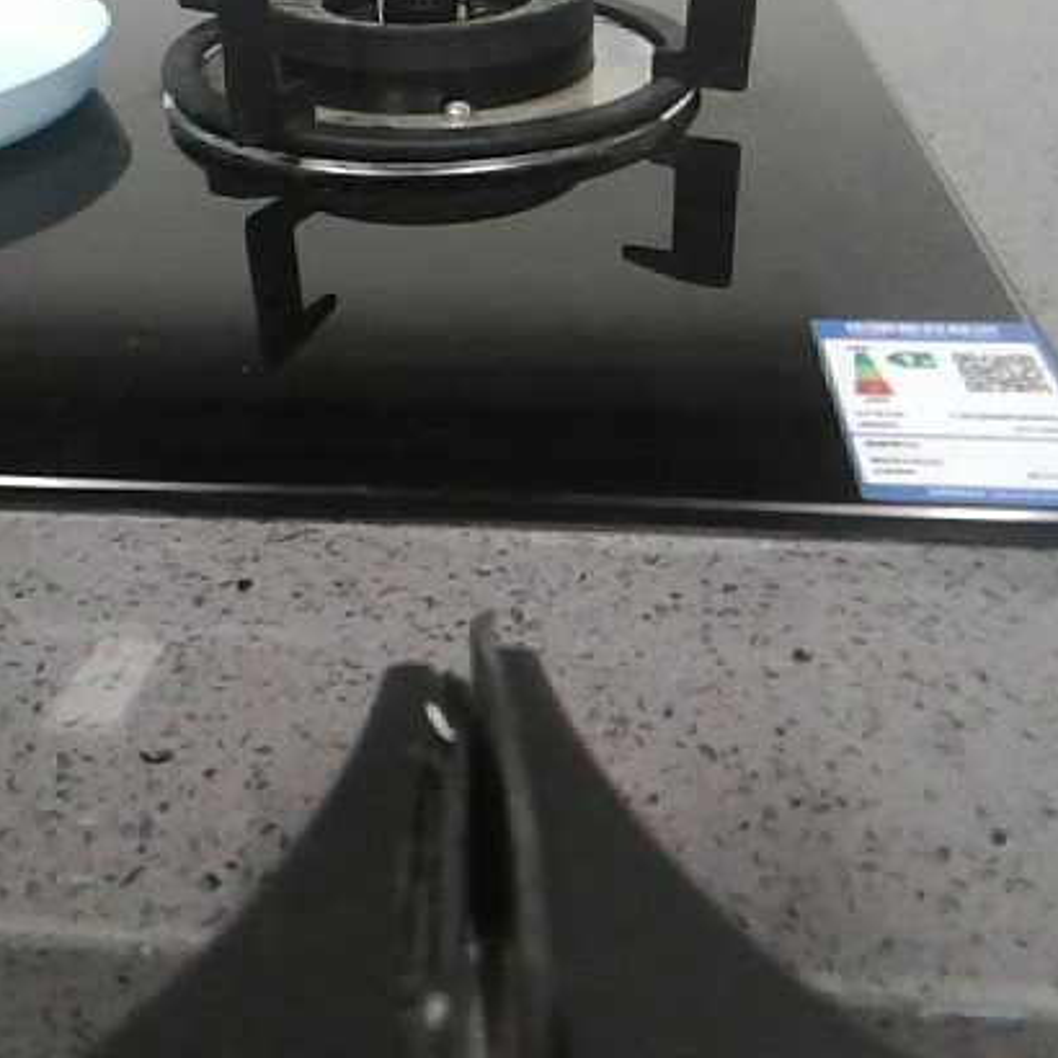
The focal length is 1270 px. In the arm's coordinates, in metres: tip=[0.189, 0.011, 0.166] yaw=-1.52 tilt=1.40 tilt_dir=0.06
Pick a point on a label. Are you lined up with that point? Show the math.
Label: at (966, 409)
Where the gripper would land if lowered vertically: below the image
Offset right in the image ≈ 0.094 m
Offset up in the image ≈ 0.126 m
Image right, in the arm's axes = (cos(yaw), sin(yaw)) = (cos(-1.52), sin(-1.52)) = (0.051, -0.999)
Image up, in the arm's axes = (-sin(yaw), cos(yaw)) = (0.999, 0.051)
Move = offset right · image right + offset up · image up = 0.094 · (0.051, -0.999) + 0.126 · (0.999, 0.051) = (0.131, -0.087) m
Target = tip + move = (0.189, 0.011) + (0.131, -0.087) = (0.320, -0.076) m
Length of the move = √(0.131² + (-0.087)²) = 0.157 m
Lined up (within 0.02 m)? 0.157 ≥ 0.02, so no
